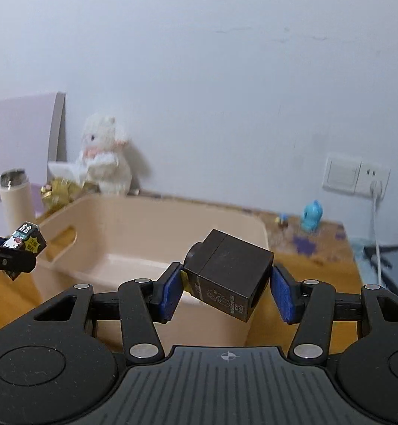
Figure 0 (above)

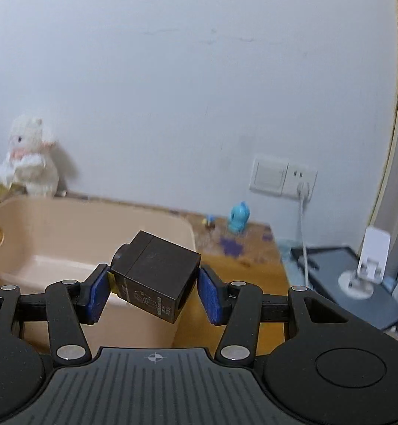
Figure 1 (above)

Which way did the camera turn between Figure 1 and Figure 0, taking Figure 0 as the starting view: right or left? right
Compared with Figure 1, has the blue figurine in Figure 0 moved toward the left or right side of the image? right
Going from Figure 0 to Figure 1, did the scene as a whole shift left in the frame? yes
